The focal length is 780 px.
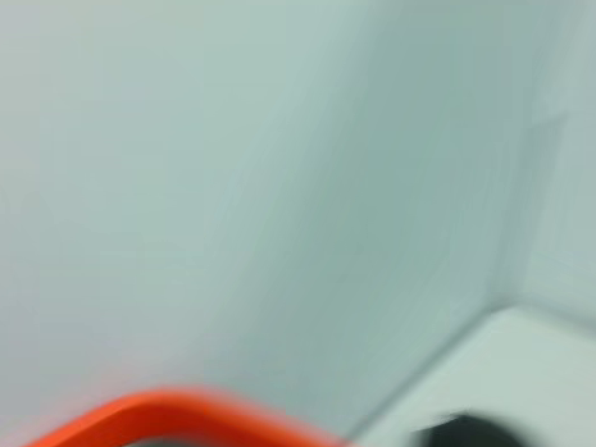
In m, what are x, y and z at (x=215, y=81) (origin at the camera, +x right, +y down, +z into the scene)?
(-0.044, -0.077, 0.423)

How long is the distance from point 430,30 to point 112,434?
39.5cm

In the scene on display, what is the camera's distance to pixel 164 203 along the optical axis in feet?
1.366

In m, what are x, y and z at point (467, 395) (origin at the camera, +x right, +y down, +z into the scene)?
(0.164, 0.167, 0.765)

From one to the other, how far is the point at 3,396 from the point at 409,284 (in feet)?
1.489

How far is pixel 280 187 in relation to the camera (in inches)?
19.95

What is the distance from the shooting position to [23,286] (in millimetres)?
352

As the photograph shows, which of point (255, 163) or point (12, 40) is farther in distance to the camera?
point (255, 163)

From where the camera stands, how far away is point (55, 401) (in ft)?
1.273

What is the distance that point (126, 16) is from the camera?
358 millimetres

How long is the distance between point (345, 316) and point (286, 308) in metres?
0.100

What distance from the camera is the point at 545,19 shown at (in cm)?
77.1

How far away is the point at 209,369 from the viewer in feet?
1.627

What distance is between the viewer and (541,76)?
0.789 metres

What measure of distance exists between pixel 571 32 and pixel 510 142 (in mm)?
123

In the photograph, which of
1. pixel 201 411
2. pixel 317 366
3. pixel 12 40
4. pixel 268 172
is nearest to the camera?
pixel 12 40

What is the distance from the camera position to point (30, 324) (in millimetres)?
361

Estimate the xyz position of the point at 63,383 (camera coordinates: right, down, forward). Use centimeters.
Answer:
(-11.8, 8.0, 38.9)

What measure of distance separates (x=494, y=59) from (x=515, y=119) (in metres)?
0.086

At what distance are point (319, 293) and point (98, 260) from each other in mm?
242

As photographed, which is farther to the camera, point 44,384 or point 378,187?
point 378,187

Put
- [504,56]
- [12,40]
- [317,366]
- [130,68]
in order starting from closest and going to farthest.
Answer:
1. [12,40]
2. [130,68]
3. [317,366]
4. [504,56]

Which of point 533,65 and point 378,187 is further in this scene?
point 533,65
